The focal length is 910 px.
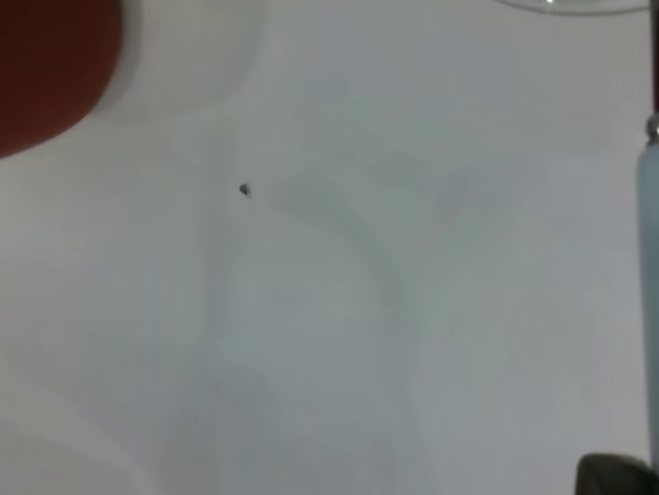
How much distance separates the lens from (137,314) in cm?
36.9

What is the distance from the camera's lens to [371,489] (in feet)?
1.126

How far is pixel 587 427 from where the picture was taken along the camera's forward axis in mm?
279

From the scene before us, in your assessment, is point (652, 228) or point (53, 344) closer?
point (652, 228)

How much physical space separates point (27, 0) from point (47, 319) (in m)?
0.181

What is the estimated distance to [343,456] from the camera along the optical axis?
34.4 cm

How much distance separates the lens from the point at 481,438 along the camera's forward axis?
11.94 inches

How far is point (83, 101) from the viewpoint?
299 millimetres

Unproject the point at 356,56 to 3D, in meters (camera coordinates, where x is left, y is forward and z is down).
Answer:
(-0.008, 0.262, -0.054)

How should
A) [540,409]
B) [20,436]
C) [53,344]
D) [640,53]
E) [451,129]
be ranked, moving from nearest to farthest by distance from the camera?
1. [640,53]
2. [451,129]
3. [540,409]
4. [53,344]
5. [20,436]

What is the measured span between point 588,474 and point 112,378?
0.310 metres

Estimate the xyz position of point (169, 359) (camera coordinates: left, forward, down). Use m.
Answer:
(0.065, 0.372, 0.046)

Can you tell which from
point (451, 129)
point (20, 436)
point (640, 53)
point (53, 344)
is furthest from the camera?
point (20, 436)

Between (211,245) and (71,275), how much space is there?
0.275ft

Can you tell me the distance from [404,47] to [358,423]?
0.466 ft

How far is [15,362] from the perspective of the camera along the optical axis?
17.16 inches

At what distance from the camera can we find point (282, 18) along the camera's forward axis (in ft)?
0.884

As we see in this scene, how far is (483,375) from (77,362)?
200 mm

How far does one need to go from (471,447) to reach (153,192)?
14.3 cm

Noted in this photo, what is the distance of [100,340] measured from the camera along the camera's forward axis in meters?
0.392

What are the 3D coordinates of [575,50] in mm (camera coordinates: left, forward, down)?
(-60, 230, -48)

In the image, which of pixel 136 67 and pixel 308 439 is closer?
pixel 136 67

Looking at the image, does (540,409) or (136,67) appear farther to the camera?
(136,67)
